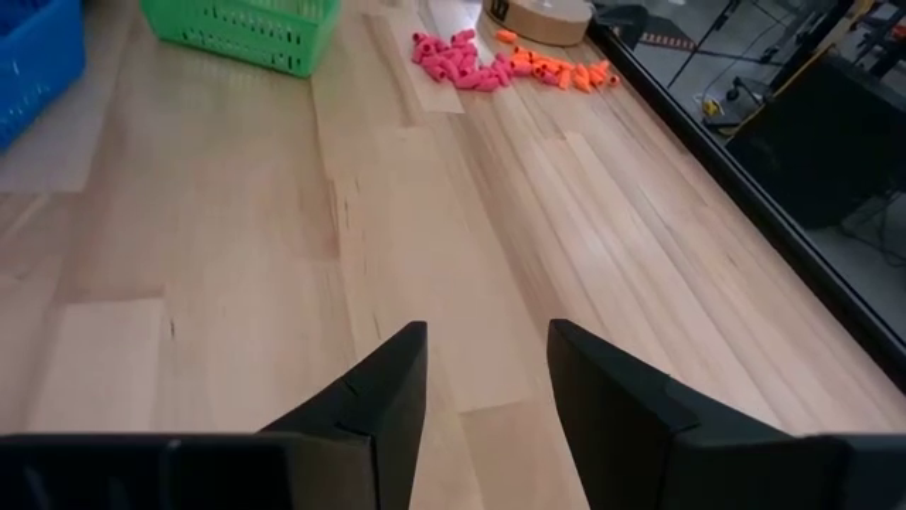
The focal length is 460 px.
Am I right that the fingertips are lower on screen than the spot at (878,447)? no
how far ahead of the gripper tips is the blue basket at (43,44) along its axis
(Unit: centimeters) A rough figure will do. 20 cm
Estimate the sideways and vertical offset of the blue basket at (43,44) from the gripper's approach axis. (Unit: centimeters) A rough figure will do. left 25 cm and up 8 cm
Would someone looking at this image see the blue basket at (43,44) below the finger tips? no
